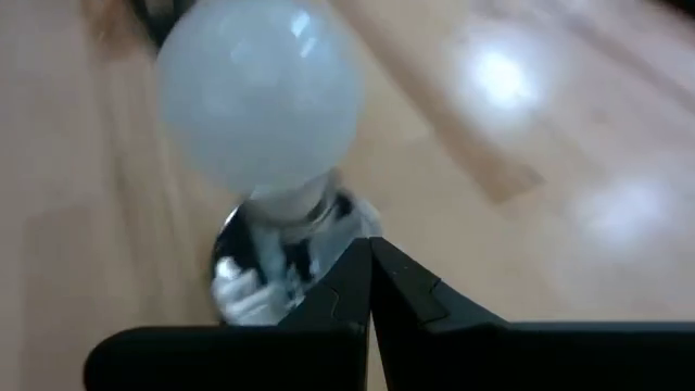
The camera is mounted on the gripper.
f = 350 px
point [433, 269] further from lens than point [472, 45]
no

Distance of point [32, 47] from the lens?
31.0 cm

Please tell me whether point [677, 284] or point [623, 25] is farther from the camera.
point [623, 25]

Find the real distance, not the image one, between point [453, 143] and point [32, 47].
37.3 cm

